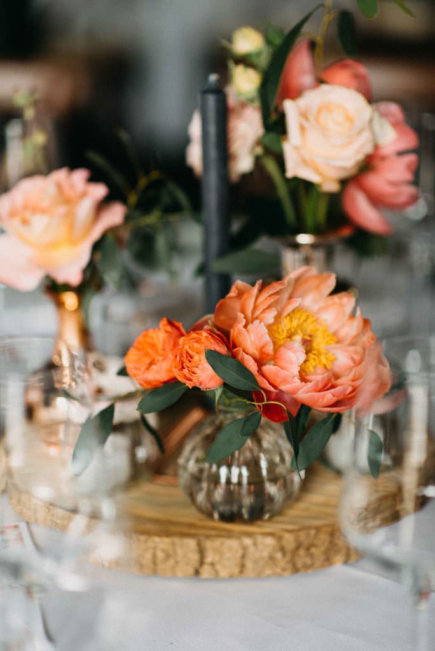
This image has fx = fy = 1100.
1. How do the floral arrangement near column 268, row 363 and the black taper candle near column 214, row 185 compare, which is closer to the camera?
the floral arrangement
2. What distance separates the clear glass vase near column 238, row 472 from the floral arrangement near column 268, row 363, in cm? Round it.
11 centimeters
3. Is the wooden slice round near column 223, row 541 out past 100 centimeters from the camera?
no
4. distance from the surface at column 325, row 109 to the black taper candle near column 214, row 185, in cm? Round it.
11 centimeters
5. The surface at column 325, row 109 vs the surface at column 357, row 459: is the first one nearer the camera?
no
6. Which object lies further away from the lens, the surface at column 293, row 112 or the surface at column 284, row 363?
the surface at column 293, row 112
